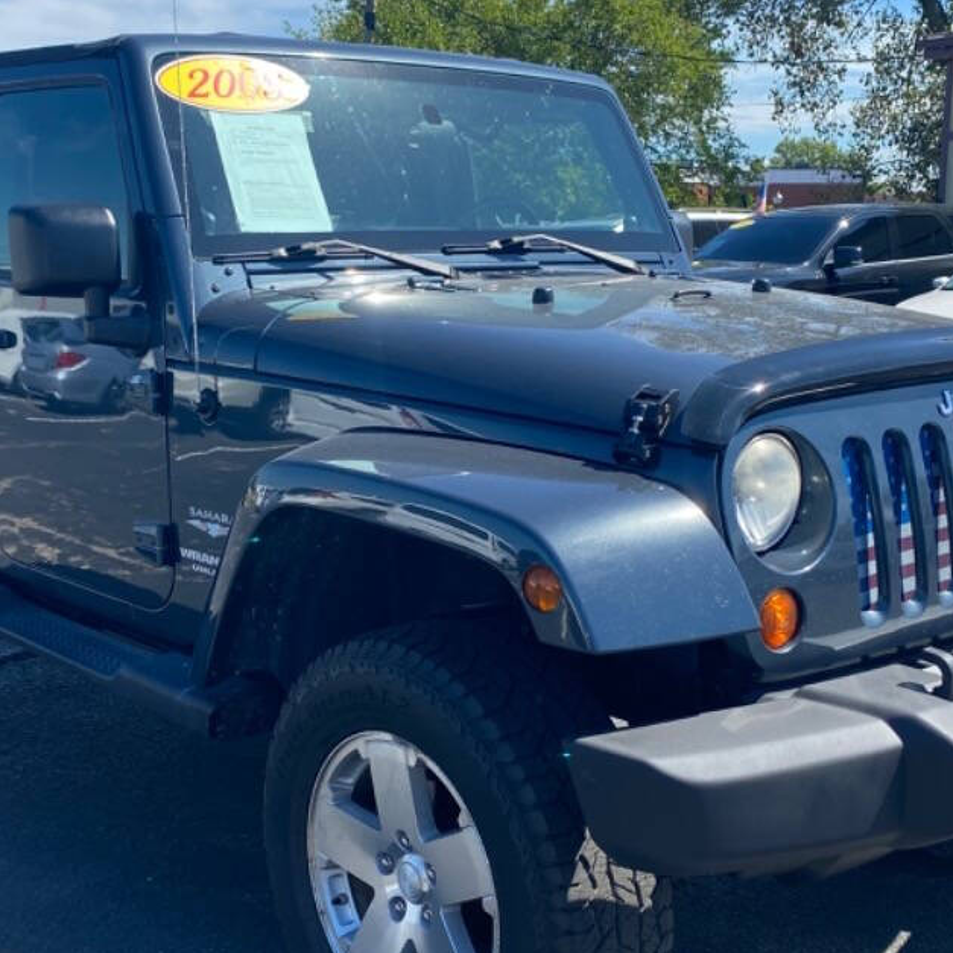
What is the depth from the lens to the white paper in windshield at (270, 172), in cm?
376.8
